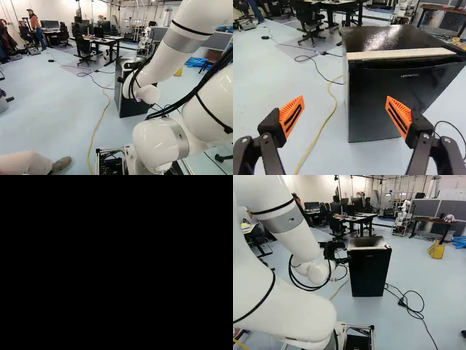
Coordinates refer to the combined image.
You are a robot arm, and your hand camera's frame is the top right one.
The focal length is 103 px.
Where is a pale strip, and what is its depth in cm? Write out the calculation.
Location: (401, 53)
Endpoints: (347, 56), (450, 50)
Size in the image = √((450 - 347)² + (56 - 50)²) = 103 px
Actual size ≈ 41.1 cm
Depth = focal length · actual size / size in the image = 103 · 41.1 / 103 = 41.1 cm
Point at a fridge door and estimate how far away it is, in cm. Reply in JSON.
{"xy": [375, 94], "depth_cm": 44.7}
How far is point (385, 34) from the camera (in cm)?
53.0
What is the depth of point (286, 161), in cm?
76.7
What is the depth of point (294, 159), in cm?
77.6
